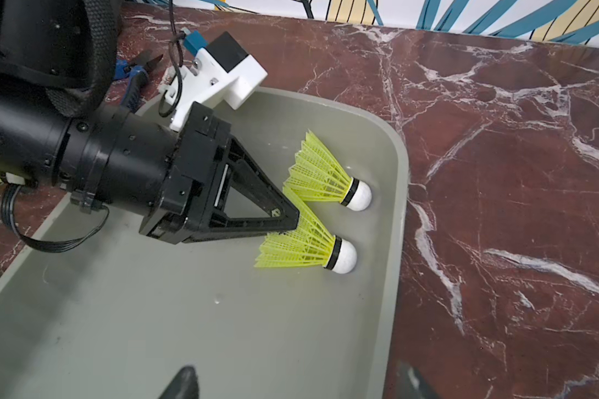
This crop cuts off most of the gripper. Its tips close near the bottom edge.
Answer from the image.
**Question:** how far the shallow grey storage box at (x=398, y=214) from gripper fingers
Answer in millimetres. Answer in JSON.
**Answer:** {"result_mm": 192}

**Question:** For the held shuttlecock at (x=305, y=249), what's the left/right correction for the gripper, in millimetres? Answer in JSON. Count right as positive.
**Answer:** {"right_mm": 6}

